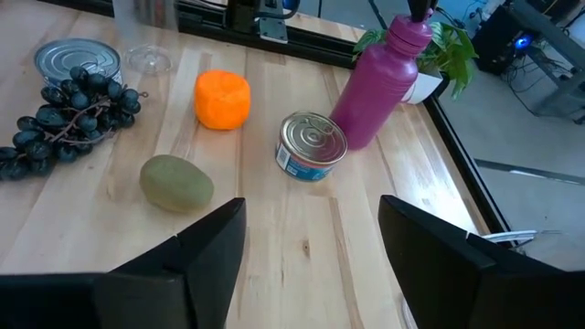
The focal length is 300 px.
How far does the TCP still need to travel forward to reach the level of the purple bottle? Tell me briefly. -> About 10.0 in.
Determine, in the wrist camera frame, whether the TCP must shift up or down to point straight at the purple bottle. Tell me briefly. -> Go up.
In the left-right direction, how far is the purple bottle from the fingers? Tell me briefly. -> Around 3.7 in right.
Are the gripper and the tin can near column 312, row 147 aligned to within 1 in? -> Nope
How far should I advance the hand so its fingertips are level with the tin can near column 312, row 147? Tell me briefly. -> 9.6 in in the pointing direction.
